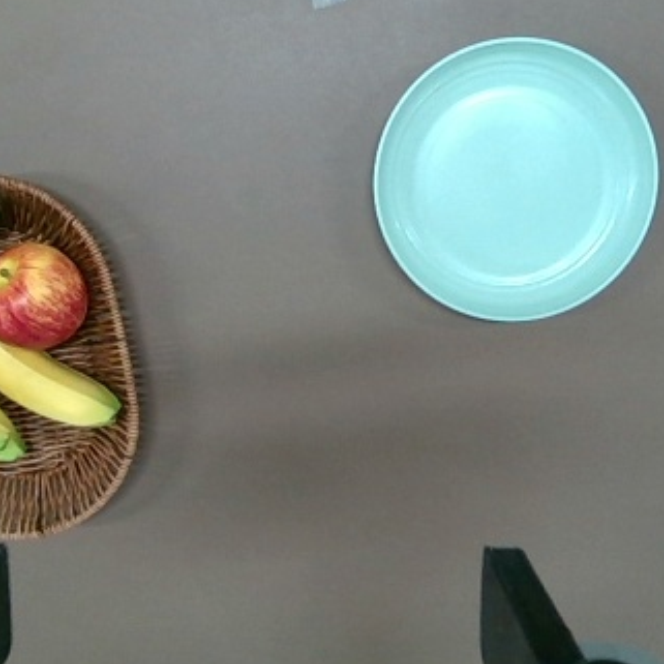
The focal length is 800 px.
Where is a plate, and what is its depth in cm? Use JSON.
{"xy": [514, 160], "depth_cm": 57.2}
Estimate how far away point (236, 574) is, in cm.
63.3
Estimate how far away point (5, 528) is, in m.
0.607
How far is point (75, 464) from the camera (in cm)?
61.8
